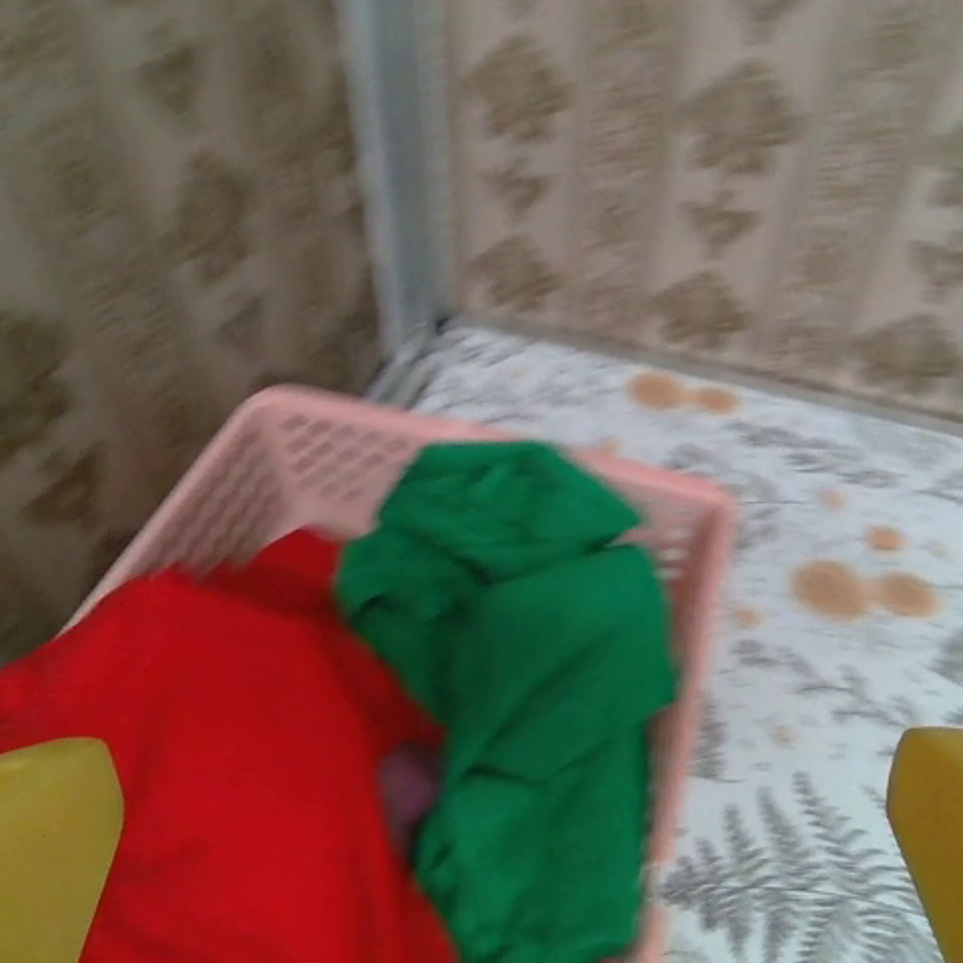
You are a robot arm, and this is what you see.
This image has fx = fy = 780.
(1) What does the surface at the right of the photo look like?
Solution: White with grey fern-like leaves and orange spots
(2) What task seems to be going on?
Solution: Handling laundry, putting in or taking out
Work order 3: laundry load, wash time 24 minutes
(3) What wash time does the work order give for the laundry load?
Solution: The work order gives a wash time of 24 minutes.
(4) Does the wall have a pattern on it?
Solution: Yes, it does.
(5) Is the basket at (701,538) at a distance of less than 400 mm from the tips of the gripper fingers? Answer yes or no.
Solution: yes
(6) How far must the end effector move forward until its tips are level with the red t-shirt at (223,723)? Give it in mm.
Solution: 128 mm
